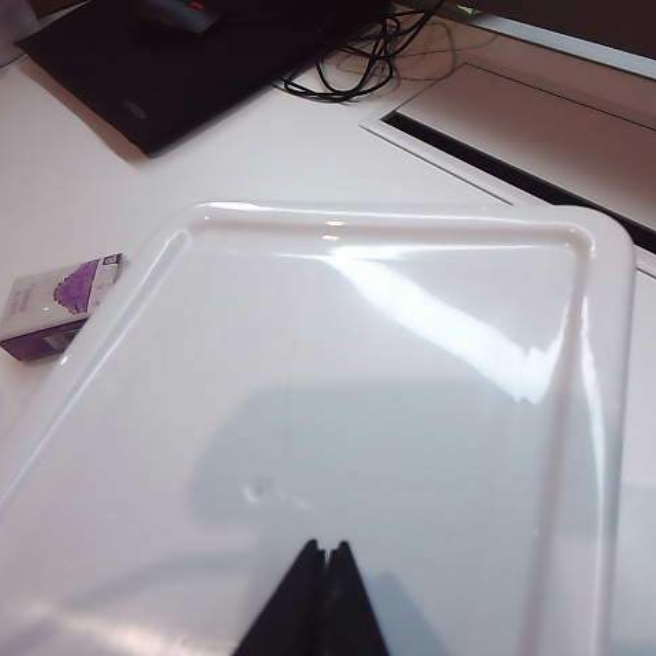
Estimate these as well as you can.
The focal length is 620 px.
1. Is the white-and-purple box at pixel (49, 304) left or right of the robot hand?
Left.
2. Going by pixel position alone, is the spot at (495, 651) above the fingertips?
No.
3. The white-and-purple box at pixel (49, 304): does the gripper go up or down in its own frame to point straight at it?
Down.
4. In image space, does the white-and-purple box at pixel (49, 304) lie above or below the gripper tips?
Above.
